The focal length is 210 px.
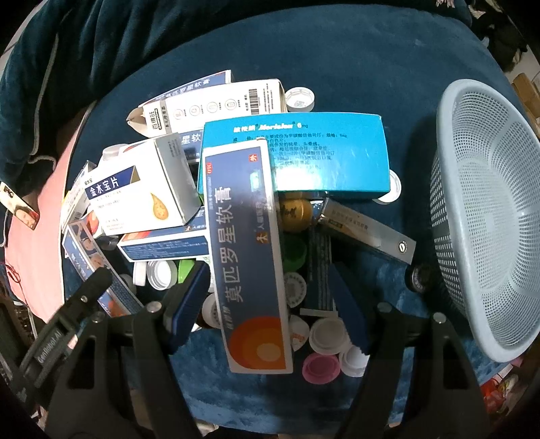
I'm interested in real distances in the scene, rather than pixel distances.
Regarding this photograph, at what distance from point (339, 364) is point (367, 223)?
0.102 m

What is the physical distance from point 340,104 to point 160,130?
0.579ft

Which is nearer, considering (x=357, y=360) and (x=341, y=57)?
(x=357, y=360)

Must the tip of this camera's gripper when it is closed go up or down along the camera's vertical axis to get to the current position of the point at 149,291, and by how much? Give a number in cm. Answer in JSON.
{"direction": "down", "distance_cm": 3.0}

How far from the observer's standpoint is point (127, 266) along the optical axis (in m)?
0.172

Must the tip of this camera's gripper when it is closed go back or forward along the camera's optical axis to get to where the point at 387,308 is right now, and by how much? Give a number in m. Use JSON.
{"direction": "back", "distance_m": 0.061}

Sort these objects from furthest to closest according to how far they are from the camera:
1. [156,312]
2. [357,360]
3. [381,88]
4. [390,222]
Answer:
1. [381,88]
2. [390,222]
3. [357,360]
4. [156,312]

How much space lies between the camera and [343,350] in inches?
4.59

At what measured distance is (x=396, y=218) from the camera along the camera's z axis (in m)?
0.142

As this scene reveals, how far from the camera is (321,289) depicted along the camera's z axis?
0.441 feet

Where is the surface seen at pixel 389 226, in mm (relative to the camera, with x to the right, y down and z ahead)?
(95, 7, 142)

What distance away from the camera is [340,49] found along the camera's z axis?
0.188 metres

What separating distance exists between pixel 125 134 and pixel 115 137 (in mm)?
26

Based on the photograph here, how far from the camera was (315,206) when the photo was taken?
0.434 ft

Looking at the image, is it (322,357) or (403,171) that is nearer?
(322,357)

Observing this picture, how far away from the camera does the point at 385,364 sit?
4.3 centimetres

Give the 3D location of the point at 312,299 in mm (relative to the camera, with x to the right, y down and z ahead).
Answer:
(31, 56, 134)

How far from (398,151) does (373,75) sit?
0.345 feet

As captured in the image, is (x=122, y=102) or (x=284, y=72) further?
(x=122, y=102)

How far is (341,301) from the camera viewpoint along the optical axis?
87mm

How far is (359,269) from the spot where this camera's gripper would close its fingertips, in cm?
6.7

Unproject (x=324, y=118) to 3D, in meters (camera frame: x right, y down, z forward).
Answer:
(0.035, -0.062, 0.116)

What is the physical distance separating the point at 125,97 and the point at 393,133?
39.2 cm

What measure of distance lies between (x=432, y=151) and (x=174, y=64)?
0.366m

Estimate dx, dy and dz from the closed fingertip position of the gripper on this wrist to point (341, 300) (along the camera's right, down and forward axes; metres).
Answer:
(0.033, 0.002, -0.042)

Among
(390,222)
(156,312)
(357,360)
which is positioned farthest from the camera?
(390,222)

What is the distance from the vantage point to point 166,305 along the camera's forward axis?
0.073m
